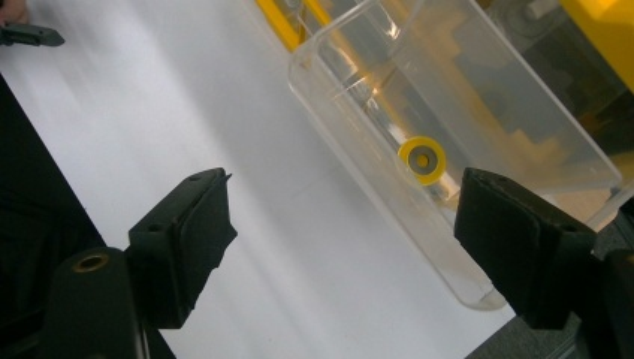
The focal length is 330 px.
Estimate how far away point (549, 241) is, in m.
0.067
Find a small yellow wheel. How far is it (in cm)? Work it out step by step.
Pixel: (420, 153)
Opposite edges: (409, 138), (440, 177)
Span in the image = √((440 - 409)² + (177 - 138)²) = 50 px
Real span ≈ 2.9 cm
Distance = focal length × real span / span in the image = 330 × 2.9 / 50 = 19.1 cm
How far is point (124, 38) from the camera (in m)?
0.411
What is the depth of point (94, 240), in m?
0.439
